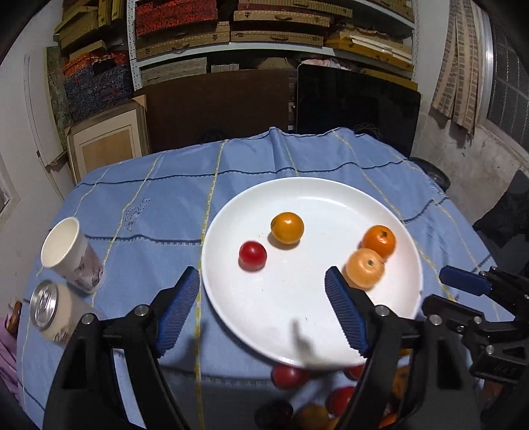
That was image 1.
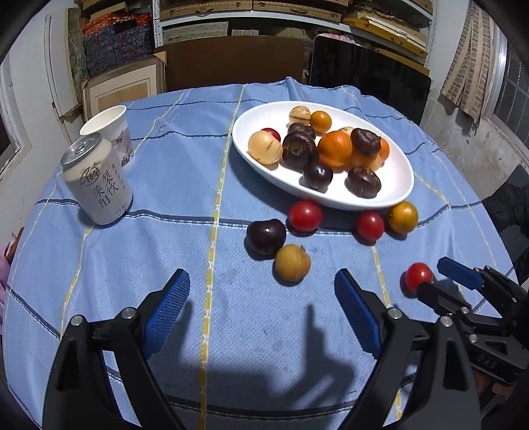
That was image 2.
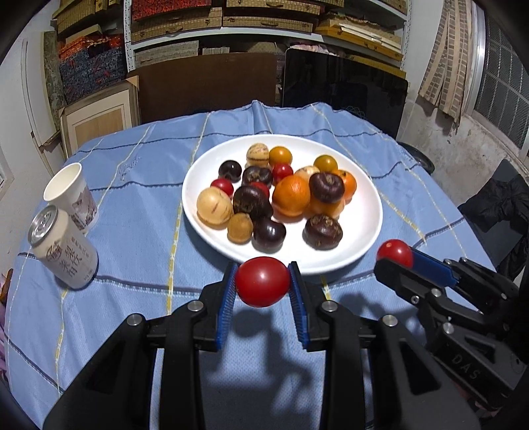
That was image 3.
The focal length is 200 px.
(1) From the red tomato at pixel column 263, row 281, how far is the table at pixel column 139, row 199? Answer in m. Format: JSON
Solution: {"value_m": 0.250}
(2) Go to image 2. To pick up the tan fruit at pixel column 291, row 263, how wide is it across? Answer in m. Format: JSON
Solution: {"value_m": 0.028}
